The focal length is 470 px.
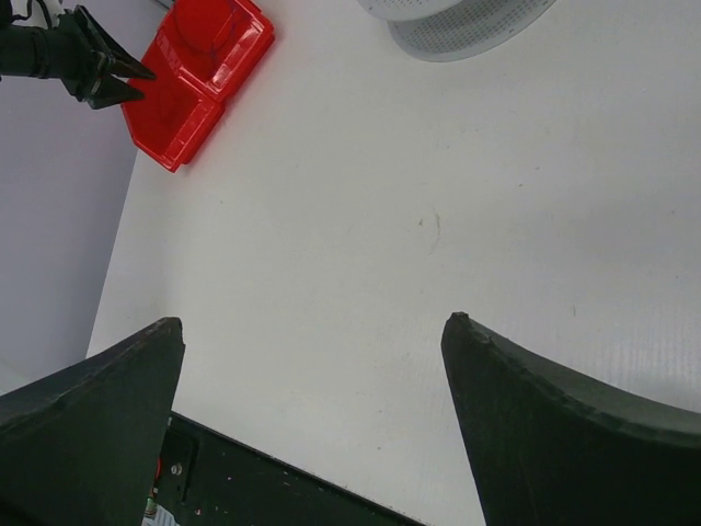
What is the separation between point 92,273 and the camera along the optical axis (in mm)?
813

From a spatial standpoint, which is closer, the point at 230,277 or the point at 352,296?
the point at 352,296

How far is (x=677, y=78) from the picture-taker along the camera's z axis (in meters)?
0.323

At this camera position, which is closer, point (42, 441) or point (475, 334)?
point (42, 441)

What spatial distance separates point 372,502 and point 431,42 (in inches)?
16.13

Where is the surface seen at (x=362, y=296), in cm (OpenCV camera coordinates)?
(0.9, 3.0, 43.4)

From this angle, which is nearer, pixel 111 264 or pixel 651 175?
pixel 651 175

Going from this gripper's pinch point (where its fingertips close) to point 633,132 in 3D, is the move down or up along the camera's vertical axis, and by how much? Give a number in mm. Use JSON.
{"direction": "up", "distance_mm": 106}

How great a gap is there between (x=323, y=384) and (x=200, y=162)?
39.2 cm

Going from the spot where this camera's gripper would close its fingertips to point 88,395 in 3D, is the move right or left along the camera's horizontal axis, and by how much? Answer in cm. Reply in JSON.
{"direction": "left", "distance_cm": 3.5}

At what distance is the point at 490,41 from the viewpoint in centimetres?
41.9

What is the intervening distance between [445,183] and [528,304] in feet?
0.416

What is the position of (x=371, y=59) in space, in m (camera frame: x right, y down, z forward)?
(0.021, -0.217, 0.504)

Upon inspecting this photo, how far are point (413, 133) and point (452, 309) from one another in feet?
0.569

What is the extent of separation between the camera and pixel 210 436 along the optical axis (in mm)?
515

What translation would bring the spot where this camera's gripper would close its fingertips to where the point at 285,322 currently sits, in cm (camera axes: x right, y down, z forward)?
(-5.6, 4.4, 33.7)

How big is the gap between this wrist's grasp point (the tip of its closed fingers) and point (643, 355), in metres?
0.242

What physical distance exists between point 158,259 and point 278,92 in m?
0.296

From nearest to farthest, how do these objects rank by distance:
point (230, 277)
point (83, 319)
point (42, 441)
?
1. point (42, 441)
2. point (230, 277)
3. point (83, 319)

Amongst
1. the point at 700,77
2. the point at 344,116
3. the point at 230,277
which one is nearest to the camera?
the point at 700,77

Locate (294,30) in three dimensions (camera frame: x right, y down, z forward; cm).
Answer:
(-7.5, -30.2, 60.3)

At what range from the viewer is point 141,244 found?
2.331 feet

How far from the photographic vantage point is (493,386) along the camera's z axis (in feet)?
0.357

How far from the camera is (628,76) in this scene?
0.342 metres

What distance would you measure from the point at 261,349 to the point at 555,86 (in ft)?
1.190

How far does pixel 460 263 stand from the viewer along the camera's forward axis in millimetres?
383

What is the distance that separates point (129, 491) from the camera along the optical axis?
0.101 metres
